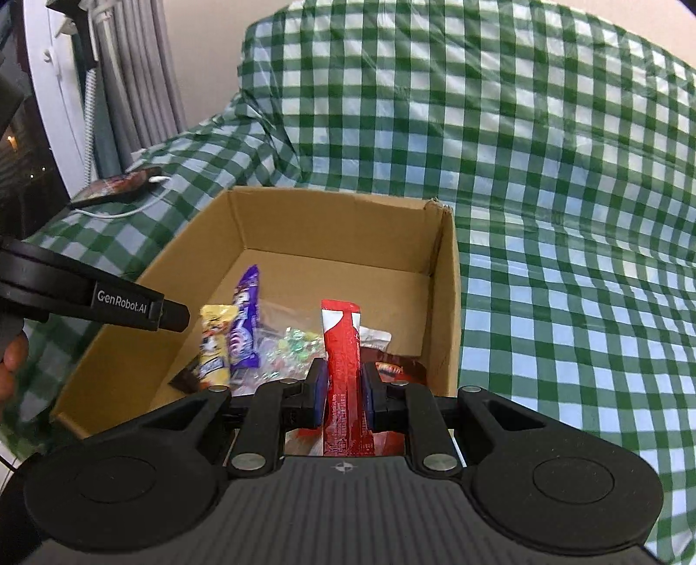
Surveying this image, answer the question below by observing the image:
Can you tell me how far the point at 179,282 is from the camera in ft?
1.049

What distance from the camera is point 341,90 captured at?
49.8 cm

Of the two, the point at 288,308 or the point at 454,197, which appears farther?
the point at 454,197

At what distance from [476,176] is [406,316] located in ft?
1.029

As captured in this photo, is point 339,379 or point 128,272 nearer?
point 339,379

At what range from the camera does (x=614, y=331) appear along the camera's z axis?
33.6 centimetres

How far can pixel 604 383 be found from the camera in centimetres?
28.8

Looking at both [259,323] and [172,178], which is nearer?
[259,323]

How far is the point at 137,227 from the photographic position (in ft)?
1.078

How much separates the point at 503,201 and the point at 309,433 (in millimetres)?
487

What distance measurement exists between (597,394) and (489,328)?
165mm

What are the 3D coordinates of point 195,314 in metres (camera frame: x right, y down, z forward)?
(-0.177, 0.027, 0.355)

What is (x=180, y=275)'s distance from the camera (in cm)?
32.2

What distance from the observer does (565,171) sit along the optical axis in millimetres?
440

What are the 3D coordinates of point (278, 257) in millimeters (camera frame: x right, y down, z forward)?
(-93, -47, 435)

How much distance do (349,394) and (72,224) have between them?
0.400 m

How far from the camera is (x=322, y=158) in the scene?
57.5 cm

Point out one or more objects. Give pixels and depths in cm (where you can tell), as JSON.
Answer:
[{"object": "yellow packet", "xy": [215, 347], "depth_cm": 27.0}, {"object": "cardboard box", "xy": [448, 304]}, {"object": "red stick packet", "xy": [344, 343], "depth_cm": 15.4}]
